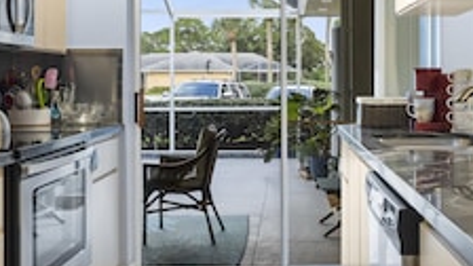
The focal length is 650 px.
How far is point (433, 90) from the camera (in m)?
3.098
